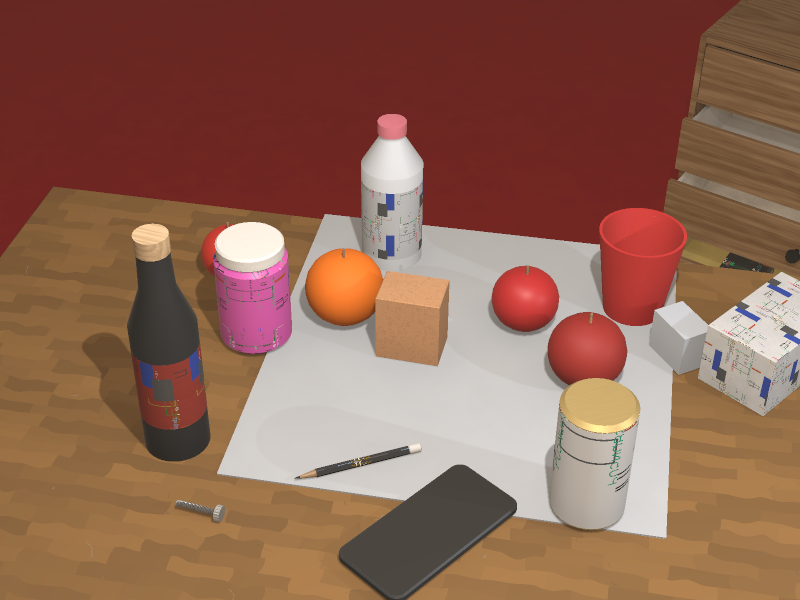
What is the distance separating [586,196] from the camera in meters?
3.219

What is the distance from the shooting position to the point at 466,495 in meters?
1.149

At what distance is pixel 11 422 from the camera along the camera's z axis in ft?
4.046

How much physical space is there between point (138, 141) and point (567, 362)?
7.805ft

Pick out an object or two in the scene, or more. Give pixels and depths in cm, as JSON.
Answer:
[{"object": "can", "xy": [593, 453], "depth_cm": 106.9}, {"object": "pencil", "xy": [362, 461], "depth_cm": 118.3}]

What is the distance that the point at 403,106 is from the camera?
11.690ft

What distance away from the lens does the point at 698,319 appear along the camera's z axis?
128.6 cm

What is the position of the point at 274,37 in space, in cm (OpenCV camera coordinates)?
(-37.0, -77.5, 388.1)

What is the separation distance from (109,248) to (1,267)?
11.6 centimetres

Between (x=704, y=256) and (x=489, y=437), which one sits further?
(x=704, y=256)

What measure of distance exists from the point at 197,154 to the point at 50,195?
6.056ft

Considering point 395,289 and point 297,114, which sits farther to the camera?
point 297,114

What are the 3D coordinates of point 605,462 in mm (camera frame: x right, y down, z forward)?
(168, 133, 1075)

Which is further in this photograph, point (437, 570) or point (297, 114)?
point (297, 114)

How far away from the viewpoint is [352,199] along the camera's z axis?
3203 millimetres

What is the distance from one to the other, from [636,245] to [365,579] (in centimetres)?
48.9

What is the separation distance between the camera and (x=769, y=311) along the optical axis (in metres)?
1.262

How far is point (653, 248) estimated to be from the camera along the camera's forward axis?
4.465 ft
